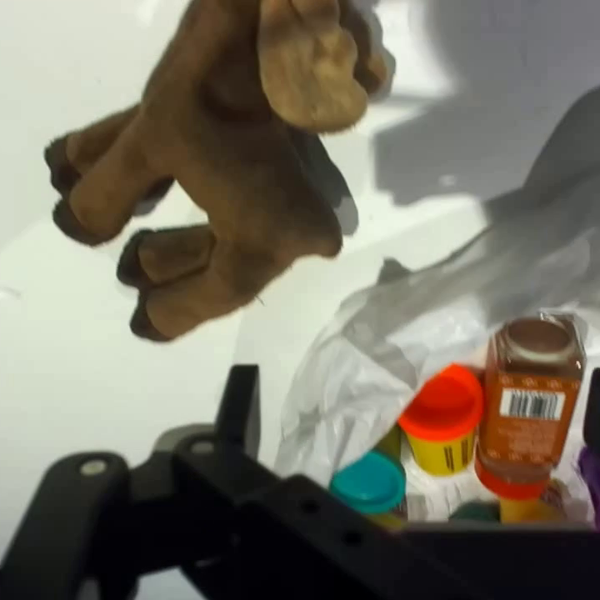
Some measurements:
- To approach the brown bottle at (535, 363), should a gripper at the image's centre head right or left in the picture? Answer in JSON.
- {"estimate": "right"}
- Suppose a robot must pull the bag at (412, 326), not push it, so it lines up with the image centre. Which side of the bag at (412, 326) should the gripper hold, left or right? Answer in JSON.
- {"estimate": "left"}
